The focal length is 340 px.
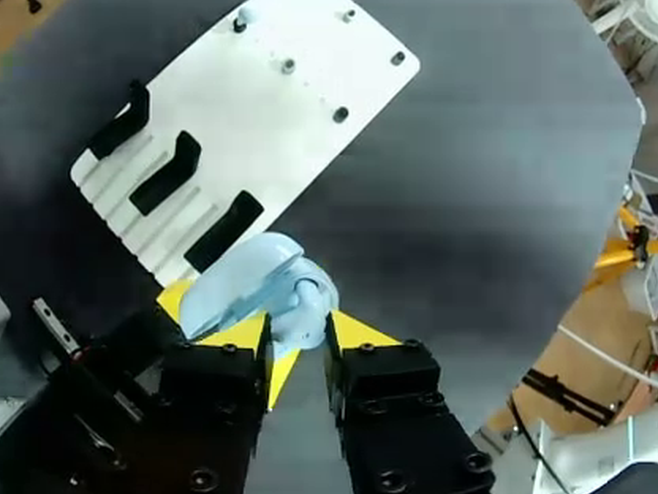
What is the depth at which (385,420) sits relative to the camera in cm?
7.1

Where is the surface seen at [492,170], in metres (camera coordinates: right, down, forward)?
(0.162, -0.070, 0.296)

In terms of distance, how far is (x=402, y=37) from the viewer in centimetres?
27.0

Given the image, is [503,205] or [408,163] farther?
[503,205]

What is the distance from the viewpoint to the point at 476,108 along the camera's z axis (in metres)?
0.289

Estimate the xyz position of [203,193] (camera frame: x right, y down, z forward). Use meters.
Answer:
(-0.097, -0.039, 0.244)

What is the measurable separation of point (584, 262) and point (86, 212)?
545mm

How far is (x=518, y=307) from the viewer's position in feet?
1.036

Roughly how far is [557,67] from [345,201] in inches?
13.46

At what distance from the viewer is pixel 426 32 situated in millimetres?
274

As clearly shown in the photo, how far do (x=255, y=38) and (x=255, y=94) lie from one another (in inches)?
2.12

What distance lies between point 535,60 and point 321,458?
1.639 feet

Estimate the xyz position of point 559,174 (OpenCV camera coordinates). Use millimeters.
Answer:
(269, -71, 316)

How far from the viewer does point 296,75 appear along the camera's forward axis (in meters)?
0.249

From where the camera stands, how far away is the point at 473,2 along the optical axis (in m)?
0.283

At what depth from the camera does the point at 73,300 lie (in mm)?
236

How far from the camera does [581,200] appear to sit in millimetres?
327

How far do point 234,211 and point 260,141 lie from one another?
0.207ft

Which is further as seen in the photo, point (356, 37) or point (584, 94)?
point (584, 94)

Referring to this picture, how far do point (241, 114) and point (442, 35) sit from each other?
219mm
